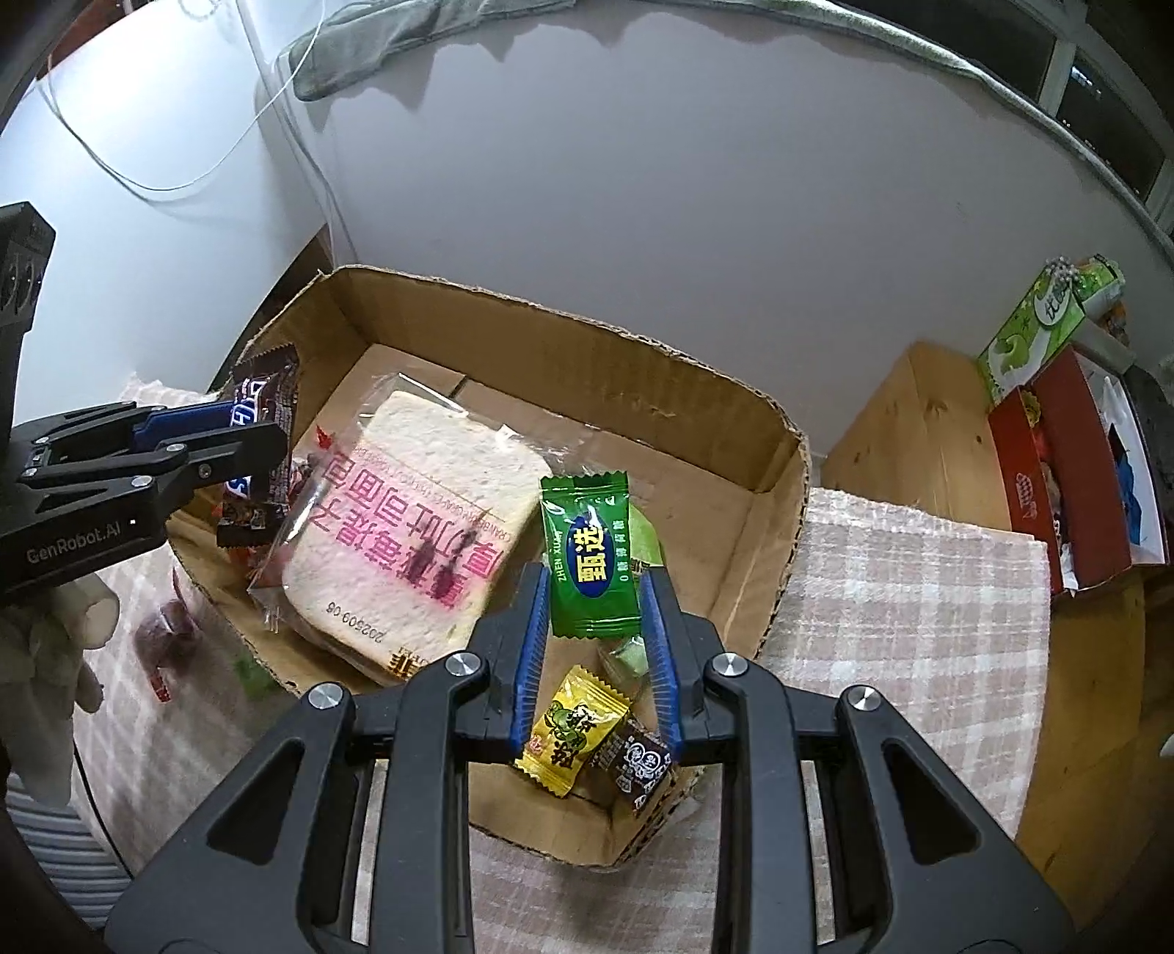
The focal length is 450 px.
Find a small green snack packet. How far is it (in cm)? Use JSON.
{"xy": [585, 511], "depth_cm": 12.4}
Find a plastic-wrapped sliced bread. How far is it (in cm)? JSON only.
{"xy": [401, 548], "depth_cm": 15.3}
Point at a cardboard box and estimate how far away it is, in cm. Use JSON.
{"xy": [715, 459], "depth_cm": 19.3}
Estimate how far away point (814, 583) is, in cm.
18.2
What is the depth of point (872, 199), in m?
0.391
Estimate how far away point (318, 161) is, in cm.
46.7
